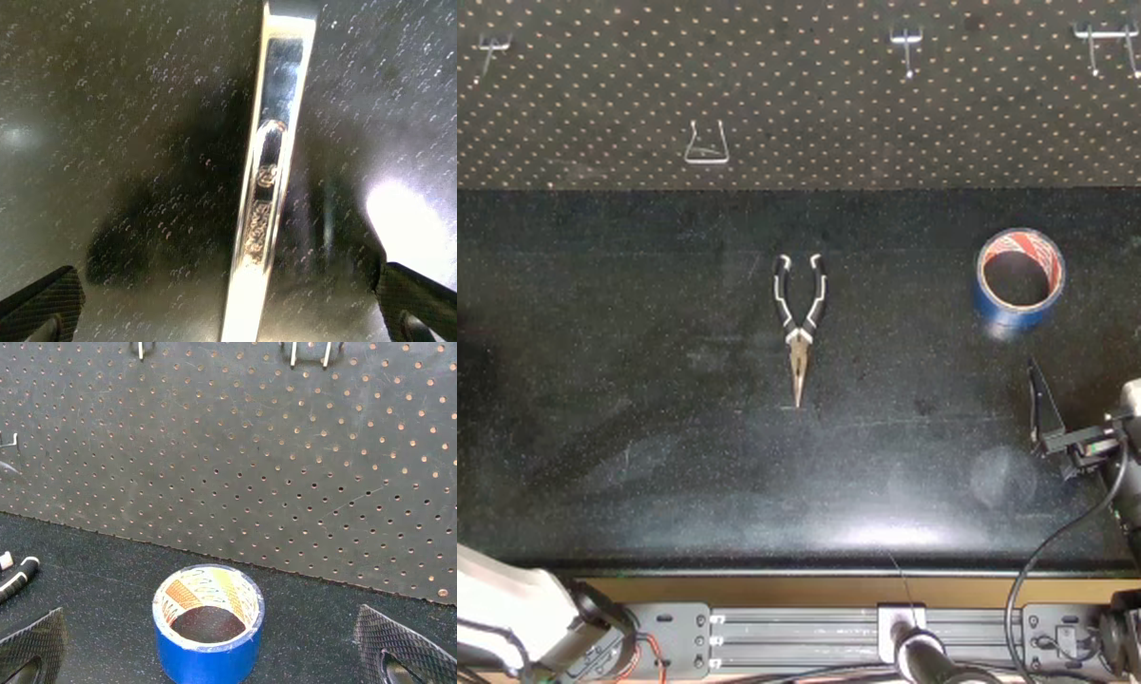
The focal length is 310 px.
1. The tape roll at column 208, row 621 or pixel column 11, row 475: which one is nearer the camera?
Looks like the tape roll at column 208, row 621.
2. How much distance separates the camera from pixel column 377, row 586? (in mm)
344 mm, roughly.
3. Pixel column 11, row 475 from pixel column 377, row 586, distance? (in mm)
Somewhere around 483 mm.
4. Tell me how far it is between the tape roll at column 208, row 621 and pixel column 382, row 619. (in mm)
I get 223 mm.
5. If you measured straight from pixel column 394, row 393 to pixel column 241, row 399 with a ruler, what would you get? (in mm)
My estimate is 138 mm.
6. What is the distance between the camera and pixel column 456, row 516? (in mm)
It's 305 mm away.
